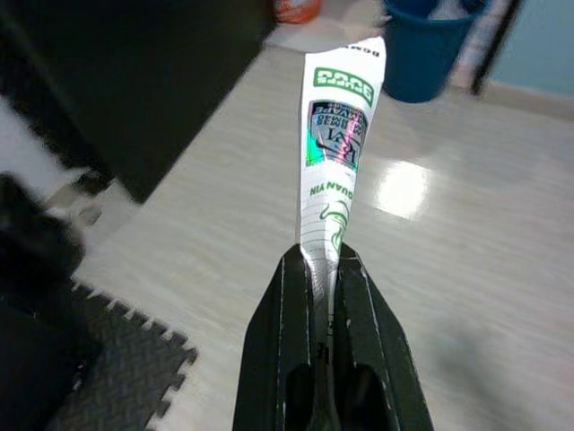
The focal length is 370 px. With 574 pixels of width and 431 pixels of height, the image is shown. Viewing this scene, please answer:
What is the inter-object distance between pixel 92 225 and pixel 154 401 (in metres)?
0.512

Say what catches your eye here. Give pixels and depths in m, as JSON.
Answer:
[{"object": "flattened white tube", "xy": [333, 171], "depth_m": 0.106}, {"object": "black foam mat", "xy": [101, 360], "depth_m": 0.806}]

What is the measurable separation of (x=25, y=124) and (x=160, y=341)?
58.7 cm

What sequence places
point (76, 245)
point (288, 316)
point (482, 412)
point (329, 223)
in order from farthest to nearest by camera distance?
1. point (76, 245)
2. point (482, 412)
3. point (329, 223)
4. point (288, 316)

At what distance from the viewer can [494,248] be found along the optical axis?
907 mm

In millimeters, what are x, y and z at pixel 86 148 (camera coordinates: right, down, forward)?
(-504, -163, 914)

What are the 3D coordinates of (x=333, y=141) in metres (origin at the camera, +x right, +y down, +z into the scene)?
(0.013, -0.022, 0.111)

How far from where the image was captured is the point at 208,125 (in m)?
1.208

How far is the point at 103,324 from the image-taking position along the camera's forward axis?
0.845 m

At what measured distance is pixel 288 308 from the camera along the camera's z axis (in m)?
0.077

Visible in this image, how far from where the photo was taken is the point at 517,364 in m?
0.794

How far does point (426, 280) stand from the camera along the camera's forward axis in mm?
872

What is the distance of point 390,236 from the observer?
937 millimetres

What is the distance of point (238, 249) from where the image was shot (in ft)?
3.082

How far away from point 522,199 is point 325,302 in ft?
3.561

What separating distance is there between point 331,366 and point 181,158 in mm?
1128

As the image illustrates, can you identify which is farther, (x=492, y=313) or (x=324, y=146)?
(x=492, y=313)

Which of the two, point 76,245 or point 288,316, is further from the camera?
point 76,245
